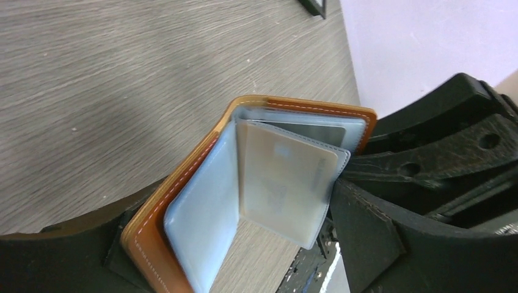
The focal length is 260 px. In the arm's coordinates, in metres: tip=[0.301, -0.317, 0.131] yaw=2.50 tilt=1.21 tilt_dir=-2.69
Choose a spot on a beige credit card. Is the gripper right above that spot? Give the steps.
Beige credit card: at (290, 165)
Going straight down, the gripper lands at: (249, 179)
Offset right in the image ≈ 0.000 m
Offset up in the image ≈ 0.007 m
Image right, in the arm's axes = (cos(yaw), sin(yaw)) = (cos(2.50), sin(2.50)) = (-0.801, 0.598)
Image up, in the arm's axes = (-sin(yaw), cos(yaw)) = (-0.598, -0.801)
Move = offset right · image right + offset up · image up = 0.000 · (-0.801, 0.598) + 0.007 · (-0.598, -0.801) = (-0.004, -0.006) m
Target = tip + move = (0.301, -0.317) + (-0.004, -0.006) = (0.297, -0.323) m
Distance to move = √((-0.004)² + (-0.006)²) = 0.007 m
Lined up (within 0.02 m)? 0.007 < 0.02, so yes
